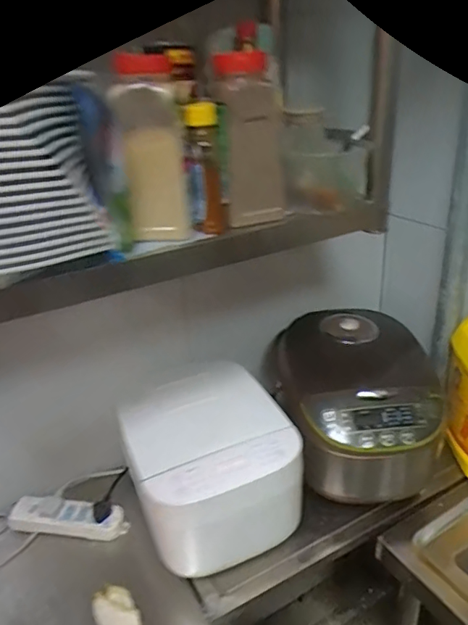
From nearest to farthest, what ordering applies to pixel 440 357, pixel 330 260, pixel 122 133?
pixel 122 133 → pixel 440 357 → pixel 330 260

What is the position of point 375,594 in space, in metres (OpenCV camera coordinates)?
(0.267, 0.531, 0.937)

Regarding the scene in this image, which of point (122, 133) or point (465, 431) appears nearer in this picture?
point (122, 133)

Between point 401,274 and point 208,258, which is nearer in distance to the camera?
point 208,258

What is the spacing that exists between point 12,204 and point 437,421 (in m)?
0.661

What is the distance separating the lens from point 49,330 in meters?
0.604

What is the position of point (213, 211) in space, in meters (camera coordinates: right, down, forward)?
(-0.027, -0.132, 0.650)

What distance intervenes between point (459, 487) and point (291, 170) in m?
0.644

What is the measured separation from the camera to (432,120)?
111.5cm

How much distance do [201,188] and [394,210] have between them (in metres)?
0.704

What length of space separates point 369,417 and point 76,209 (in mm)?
518

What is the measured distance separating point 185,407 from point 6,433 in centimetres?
31.1

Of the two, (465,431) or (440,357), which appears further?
(440,357)

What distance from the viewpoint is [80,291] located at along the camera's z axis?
563 millimetres

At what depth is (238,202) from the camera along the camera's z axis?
672 millimetres

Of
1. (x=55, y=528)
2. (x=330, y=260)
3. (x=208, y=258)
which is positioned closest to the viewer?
(x=208, y=258)

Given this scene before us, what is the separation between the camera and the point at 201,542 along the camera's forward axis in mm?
682

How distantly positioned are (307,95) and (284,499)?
74.9 cm

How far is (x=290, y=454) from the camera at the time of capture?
699 millimetres

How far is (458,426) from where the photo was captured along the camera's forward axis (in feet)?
2.950

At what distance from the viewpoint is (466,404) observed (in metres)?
0.869

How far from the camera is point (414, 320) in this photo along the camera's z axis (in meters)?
1.312

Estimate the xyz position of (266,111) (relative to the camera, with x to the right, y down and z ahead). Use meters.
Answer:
(0.043, -0.264, 0.653)
